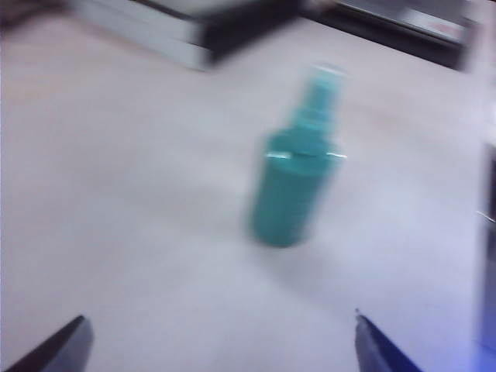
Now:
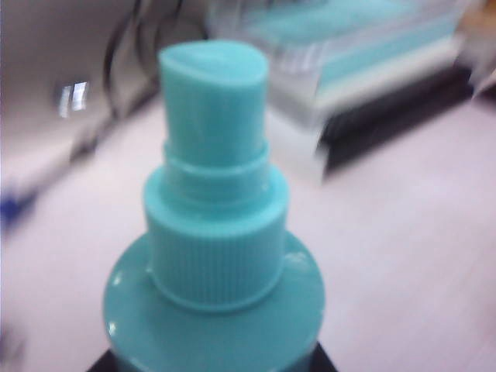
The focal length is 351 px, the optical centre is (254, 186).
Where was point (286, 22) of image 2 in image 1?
out of view
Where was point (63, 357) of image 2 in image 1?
[18, 201]
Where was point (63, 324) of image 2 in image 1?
[6, 183]
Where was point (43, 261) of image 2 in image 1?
out of view
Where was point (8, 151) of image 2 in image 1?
out of view
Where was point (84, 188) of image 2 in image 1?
out of view
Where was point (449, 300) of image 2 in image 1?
hidden
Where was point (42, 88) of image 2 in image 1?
out of view
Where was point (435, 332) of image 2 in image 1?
hidden
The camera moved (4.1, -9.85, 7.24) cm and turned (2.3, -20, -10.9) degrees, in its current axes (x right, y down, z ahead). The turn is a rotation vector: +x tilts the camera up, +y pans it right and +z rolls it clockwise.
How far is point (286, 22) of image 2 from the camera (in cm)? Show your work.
In image 1: out of view, so can't triangulate
Depth ≈ 34.6 cm
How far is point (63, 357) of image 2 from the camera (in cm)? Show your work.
In image 1: (18, 201)
Lens distortion: small
Corrected for the turn = (18, 201) rotated by (-2.3, 20, 10.9) degrees = (166, 184)
Shift in y = 184 - 357 = -173 px
Pixels from centre = 184 - 186 = -2 px
Depth = (focal length · move down - pixels from centre · move ahead) / shift = (351 · (-9.85) - (-2) · 7.24) / (-173) = (-3457.35 - (-14.48)) / (-173) = -3442.87 / (-173) = 19.9 cm
